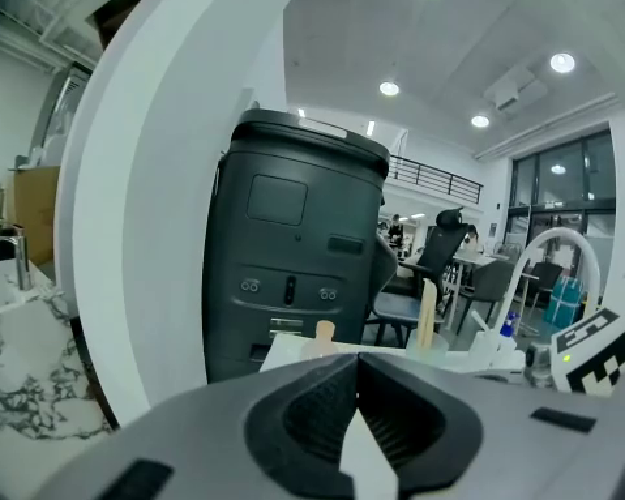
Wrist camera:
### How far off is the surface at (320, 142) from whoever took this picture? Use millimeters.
518 millimeters

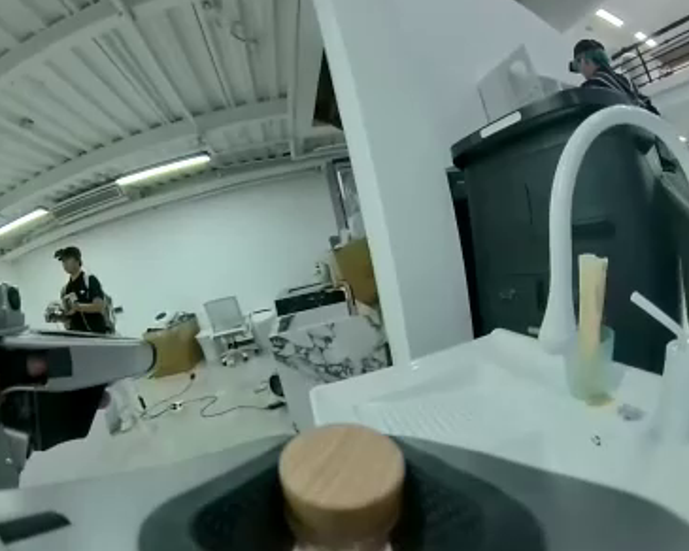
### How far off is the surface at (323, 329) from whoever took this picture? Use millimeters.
1096 millimeters

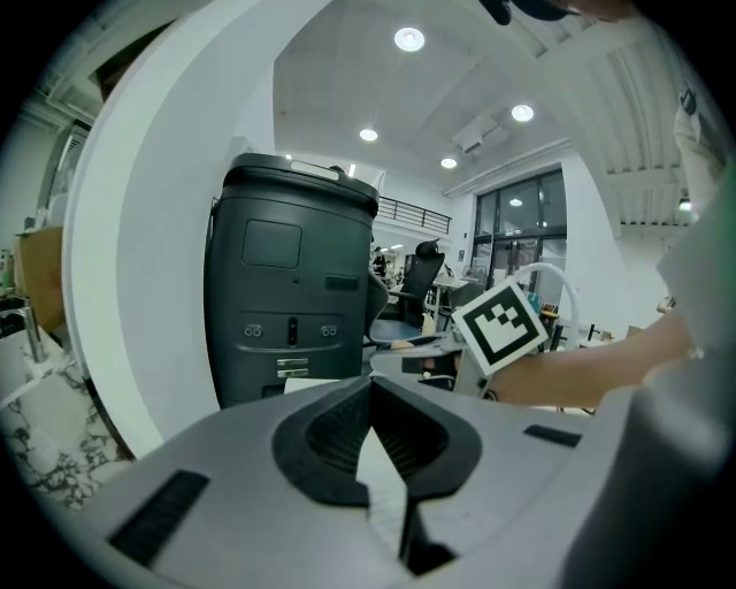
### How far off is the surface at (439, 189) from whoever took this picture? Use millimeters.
6194 millimeters

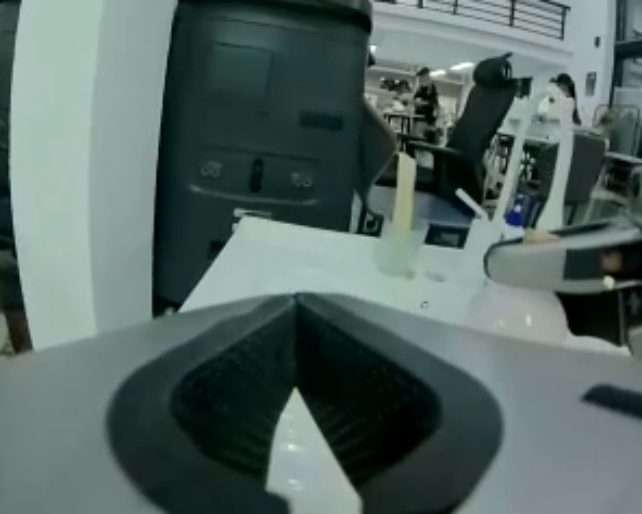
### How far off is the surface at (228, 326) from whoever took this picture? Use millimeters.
93 millimeters

